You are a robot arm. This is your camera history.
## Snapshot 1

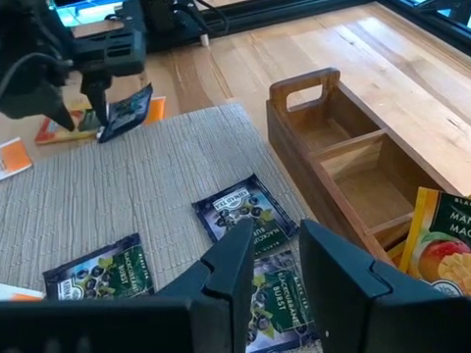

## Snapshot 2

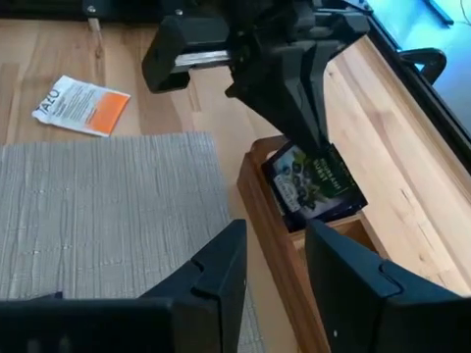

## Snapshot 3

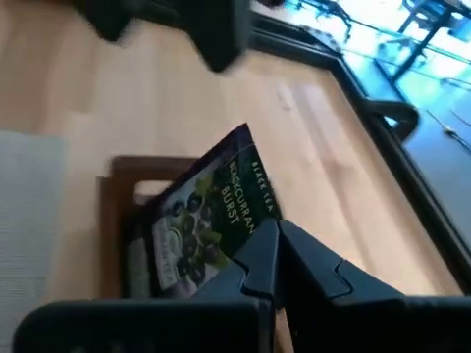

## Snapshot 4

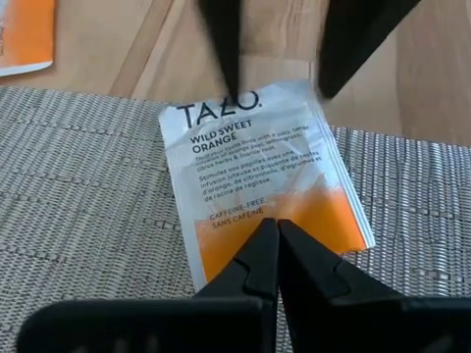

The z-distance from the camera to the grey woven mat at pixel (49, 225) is one hundred fifty-seven millimetres.
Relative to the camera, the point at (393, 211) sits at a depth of one hundred forty-five millimetres.
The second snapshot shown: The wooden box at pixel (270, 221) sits two hundred fifty millimetres from the camera.
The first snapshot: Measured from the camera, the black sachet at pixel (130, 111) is three hundred eighty-four millimetres away.
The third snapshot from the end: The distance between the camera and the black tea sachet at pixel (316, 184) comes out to two hundred fifty-six millimetres.
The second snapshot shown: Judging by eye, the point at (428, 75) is four hundred sixty-nine millimetres from the camera.
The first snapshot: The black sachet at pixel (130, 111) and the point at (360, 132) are two hundred sixty-one millimetres apart.
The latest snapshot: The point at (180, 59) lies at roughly one hundred ninety-six millimetres from the camera.
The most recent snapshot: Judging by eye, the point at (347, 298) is fifty-seven millimetres from the camera.
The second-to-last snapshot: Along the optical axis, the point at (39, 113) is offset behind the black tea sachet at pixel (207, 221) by ninety-five millimetres.
